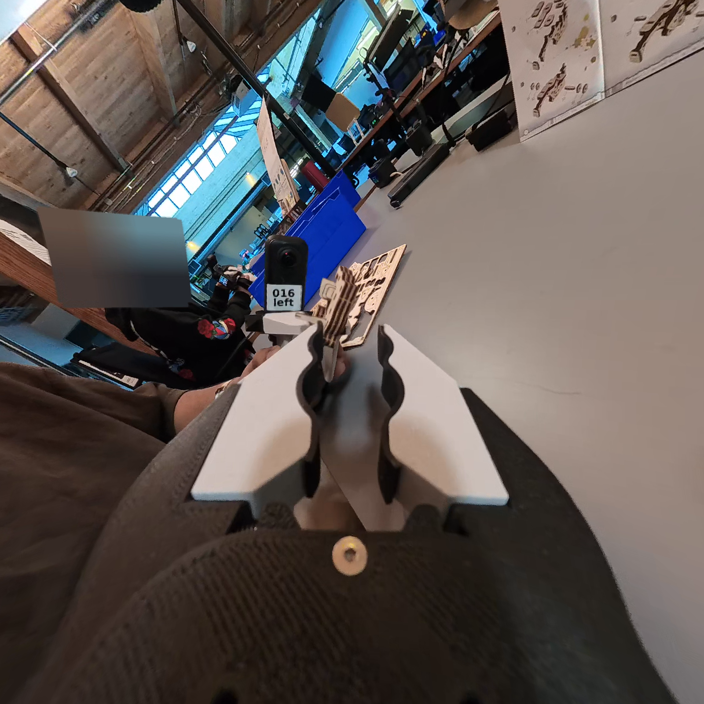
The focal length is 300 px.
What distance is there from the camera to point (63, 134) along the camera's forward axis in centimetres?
365.5

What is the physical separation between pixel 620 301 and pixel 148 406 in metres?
0.498

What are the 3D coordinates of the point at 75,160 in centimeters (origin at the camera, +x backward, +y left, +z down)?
(-408.0, 381.6, -264.6)

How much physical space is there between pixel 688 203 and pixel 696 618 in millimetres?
190

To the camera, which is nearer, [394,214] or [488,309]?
[488,309]

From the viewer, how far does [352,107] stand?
7.956ft

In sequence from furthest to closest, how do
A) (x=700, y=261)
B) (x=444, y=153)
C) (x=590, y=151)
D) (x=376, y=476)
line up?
(x=444, y=153), (x=590, y=151), (x=376, y=476), (x=700, y=261)

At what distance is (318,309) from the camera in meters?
0.185

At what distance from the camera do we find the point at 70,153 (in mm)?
3916

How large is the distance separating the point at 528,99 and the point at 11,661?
0.610 m

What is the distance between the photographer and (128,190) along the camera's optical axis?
4.990m

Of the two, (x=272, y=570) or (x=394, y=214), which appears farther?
(x=394, y=214)

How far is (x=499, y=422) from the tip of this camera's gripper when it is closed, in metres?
0.089

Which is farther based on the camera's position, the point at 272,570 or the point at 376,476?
the point at 376,476

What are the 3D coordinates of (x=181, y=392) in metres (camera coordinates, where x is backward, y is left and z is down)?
(-0.447, 0.258, 0.062)

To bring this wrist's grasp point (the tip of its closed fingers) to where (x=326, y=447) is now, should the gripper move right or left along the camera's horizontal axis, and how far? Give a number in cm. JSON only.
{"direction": "left", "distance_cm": 2.3}

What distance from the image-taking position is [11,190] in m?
3.319

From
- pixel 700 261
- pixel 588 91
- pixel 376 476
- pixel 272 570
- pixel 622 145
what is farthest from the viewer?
pixel 588 91

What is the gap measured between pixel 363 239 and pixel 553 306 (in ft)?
1.698

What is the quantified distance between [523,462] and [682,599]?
7.4cm

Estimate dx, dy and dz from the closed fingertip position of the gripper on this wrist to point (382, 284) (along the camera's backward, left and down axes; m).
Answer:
(-0.228, -0.040, -0.072)

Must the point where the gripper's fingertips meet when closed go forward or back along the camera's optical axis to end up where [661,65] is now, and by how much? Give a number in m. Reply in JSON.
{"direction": "forward", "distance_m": 0.088}

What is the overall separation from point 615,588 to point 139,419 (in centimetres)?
46.7

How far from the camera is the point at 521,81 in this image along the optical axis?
1.079 ft

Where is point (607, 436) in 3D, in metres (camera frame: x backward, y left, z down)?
(-0.123, -0.106, 0.035)

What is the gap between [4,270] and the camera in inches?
58.27

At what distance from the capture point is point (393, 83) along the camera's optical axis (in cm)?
271.3
